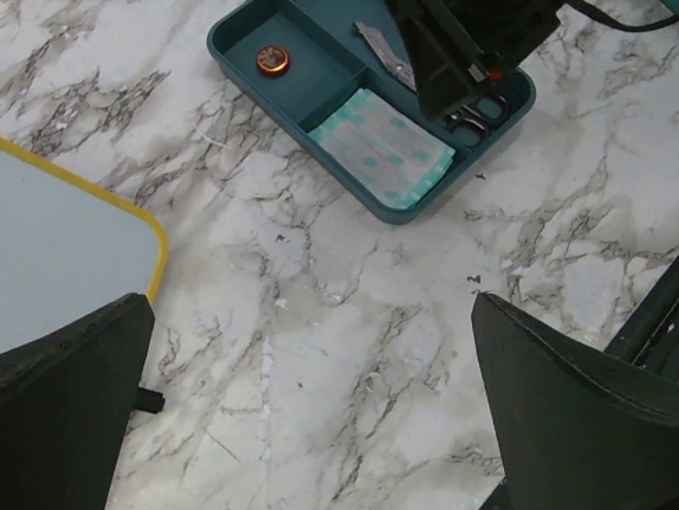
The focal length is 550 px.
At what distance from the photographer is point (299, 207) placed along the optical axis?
1.282 feet

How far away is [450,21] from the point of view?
264 millimetres

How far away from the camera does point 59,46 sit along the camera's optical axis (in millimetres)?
435

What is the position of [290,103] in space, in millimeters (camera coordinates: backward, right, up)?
(-418, -38, 117)

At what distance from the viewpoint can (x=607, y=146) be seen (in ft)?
1.339

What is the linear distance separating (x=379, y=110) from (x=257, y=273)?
0.507 feet

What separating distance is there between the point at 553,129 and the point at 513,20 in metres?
0.164

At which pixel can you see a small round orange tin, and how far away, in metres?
(272, 60), 0.421 metres

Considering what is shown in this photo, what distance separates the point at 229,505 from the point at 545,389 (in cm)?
28.1

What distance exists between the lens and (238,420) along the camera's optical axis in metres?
0.345

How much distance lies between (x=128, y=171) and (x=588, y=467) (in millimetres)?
382

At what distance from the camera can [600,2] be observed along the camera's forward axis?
1.481ft

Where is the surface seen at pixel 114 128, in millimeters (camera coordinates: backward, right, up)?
(-411, -172, 97)

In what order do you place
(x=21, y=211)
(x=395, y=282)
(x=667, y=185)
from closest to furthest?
(x=21, y=211) → (x=395, y=282) → (x=667, y=185)

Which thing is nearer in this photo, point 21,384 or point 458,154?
point 21,384

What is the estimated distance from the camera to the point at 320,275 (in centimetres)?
37.5

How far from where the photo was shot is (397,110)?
1.374 ft

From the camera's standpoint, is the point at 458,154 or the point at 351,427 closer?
the point at 351,427
